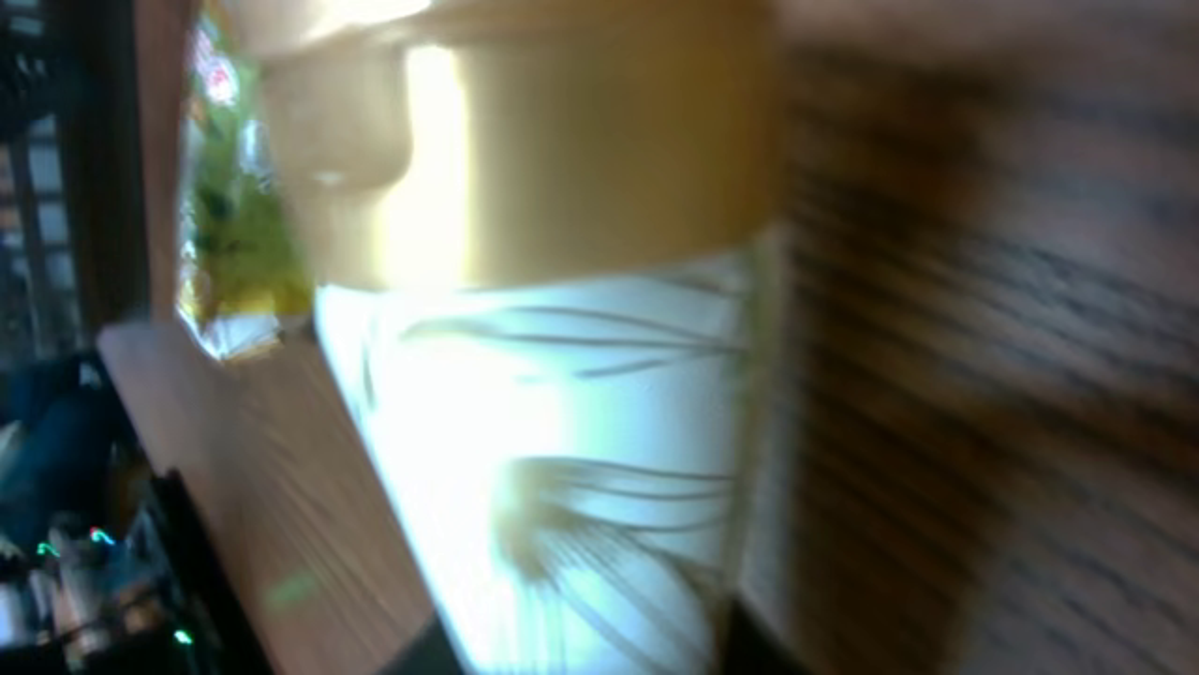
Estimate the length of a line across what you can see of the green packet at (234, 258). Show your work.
True size ≈ 10.4 cm
Opposite edges: (187, 82), (260, 354)
Size in the image = √((260 - 187)² + (354 - 82)²) = 282 px
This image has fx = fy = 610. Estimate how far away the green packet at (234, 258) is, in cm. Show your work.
Distance = focal length × true size / size in the image = 610 × 10.4 / 282 = 22.5 cm
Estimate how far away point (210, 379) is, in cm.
40.4
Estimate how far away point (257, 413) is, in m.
0.35
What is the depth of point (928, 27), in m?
0.10
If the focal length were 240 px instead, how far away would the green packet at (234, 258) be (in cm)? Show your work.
Distance = focal length × true size / size in the image = 240 × 10.4 / 282 = 8.9 cm
